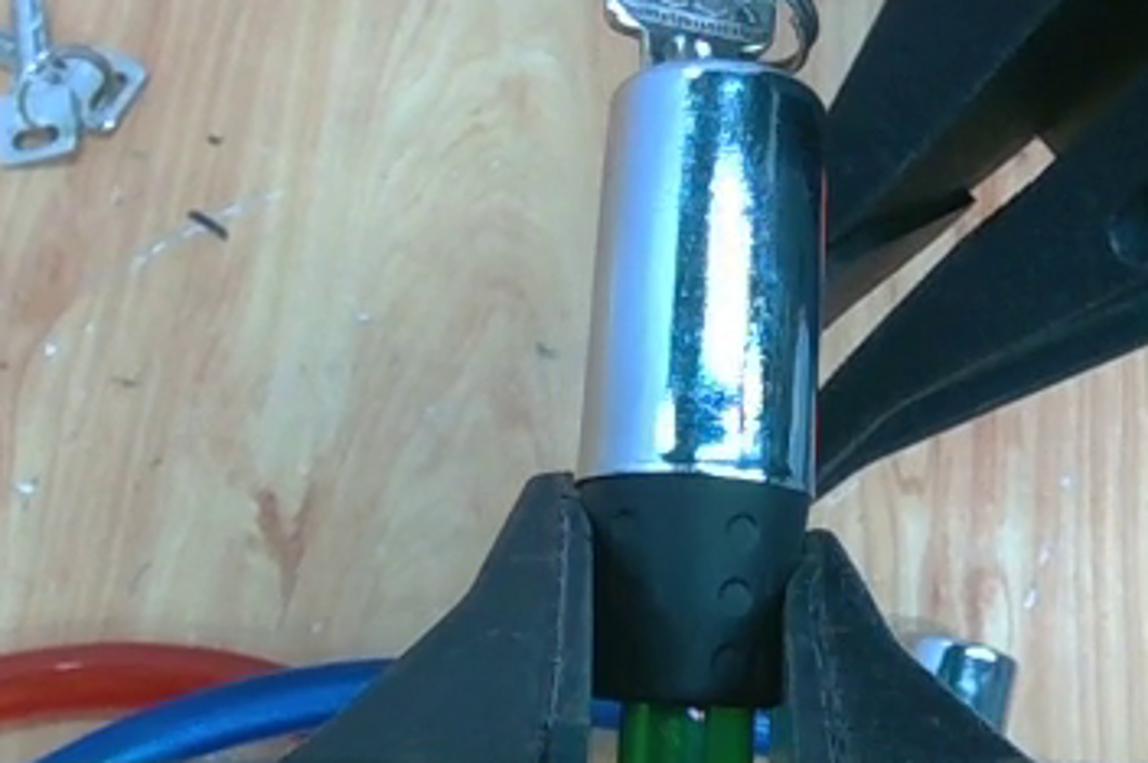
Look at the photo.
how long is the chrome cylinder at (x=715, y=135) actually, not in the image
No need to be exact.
4 cm

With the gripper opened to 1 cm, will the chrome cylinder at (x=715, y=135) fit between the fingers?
no

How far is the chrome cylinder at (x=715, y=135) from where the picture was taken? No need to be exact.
13 cm

